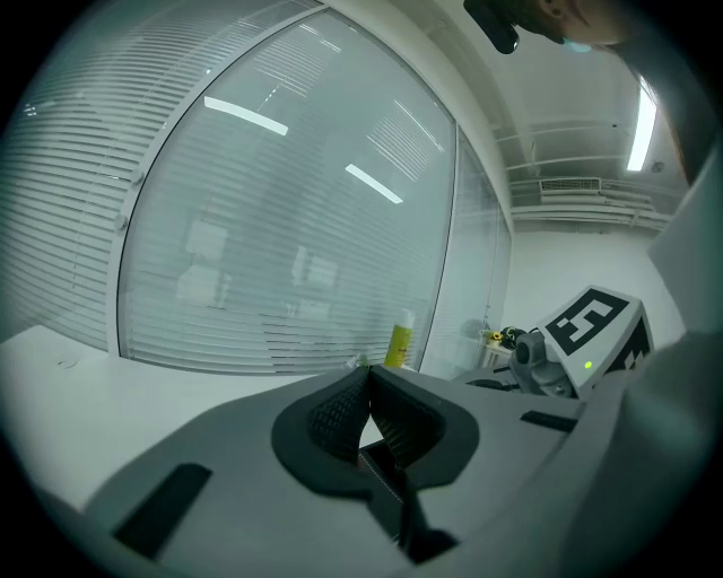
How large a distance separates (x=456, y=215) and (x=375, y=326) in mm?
799

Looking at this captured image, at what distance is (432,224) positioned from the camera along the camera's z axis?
0.735m

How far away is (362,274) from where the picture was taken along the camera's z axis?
536 mm

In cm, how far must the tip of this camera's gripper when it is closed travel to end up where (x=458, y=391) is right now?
5.7

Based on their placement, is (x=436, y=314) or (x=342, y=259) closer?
(x=342, y=259)

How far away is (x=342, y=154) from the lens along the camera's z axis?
436mm

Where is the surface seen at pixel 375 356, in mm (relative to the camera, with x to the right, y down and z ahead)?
(45, 263, 619)

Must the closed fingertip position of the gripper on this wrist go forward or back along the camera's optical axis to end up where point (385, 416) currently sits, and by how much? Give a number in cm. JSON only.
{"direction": "back", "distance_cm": 2.8}

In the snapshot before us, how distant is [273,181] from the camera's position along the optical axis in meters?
0.344

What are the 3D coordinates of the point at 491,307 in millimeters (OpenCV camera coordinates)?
(1425, 229, 1630)

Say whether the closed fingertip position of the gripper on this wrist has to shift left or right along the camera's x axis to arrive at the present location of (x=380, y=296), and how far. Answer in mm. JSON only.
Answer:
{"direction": "right", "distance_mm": 50}

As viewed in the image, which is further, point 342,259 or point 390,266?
point 390,266

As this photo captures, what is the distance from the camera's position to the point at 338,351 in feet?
1.700

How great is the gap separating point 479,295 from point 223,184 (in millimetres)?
1642

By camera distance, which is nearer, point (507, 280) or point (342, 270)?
point (342, 270)

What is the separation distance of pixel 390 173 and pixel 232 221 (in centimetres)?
53.3

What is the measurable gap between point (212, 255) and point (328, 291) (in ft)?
0.979

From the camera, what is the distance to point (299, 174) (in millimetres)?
377

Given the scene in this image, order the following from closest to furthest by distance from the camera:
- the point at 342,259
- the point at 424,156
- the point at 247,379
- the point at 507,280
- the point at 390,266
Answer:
the point at 247,379, the point at 342,259, the point at 390,266, the point at 424,156, the point at 507,280

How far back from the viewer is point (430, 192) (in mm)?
710

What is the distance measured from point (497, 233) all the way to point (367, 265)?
6.008ft

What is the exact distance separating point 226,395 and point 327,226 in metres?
0.471

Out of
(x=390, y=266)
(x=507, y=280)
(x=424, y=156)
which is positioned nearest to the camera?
(x=390, y=266)

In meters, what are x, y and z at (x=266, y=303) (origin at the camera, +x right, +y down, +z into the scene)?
(-0.235, 0.039, 0.377)

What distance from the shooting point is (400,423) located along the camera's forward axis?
2.81 inches

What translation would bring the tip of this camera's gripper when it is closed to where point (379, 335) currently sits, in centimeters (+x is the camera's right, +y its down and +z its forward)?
(4.9, 12.8, 50.5)

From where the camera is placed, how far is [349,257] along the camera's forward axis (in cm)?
50.2
